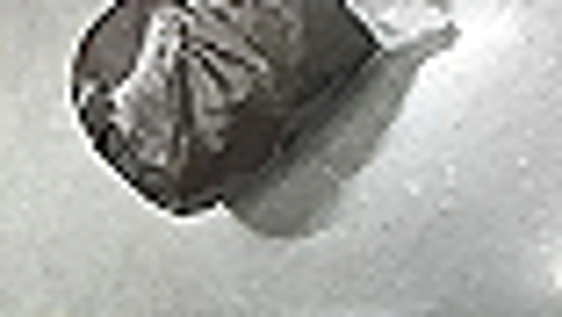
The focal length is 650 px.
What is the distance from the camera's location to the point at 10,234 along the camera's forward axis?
1.10m

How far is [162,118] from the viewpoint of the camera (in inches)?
27.24

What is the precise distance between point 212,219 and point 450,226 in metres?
0.32

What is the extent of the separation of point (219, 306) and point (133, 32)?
1.237 ft

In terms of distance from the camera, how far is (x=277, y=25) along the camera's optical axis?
683 mm

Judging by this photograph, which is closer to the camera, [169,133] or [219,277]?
[169,133]

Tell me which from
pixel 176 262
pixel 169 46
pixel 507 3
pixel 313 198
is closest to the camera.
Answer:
pixel 169 46

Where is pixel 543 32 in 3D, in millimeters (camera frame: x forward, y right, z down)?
(721, 275, -130)

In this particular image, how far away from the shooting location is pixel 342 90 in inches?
31.92

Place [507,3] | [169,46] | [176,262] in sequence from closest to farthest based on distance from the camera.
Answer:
[169,46]
[507,3]
[176,262]

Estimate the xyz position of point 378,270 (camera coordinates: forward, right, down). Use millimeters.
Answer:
(763, 113, 132)

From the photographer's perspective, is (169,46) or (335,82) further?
(335,82)

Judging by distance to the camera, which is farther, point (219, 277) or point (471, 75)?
point (219, 277)

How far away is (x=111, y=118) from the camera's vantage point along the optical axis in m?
0.71

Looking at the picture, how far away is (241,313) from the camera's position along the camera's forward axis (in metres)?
0.84

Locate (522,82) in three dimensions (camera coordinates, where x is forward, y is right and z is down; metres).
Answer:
(0.722, 0.255, -0.078)

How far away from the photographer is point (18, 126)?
1130 millimetres

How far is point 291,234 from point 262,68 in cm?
23.4

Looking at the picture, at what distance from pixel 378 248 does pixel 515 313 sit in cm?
16.5

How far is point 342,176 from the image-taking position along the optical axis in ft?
2.64

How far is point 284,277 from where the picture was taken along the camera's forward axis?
82.0cm

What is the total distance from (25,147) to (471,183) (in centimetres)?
75.5

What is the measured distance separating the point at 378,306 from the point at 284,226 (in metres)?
0.16
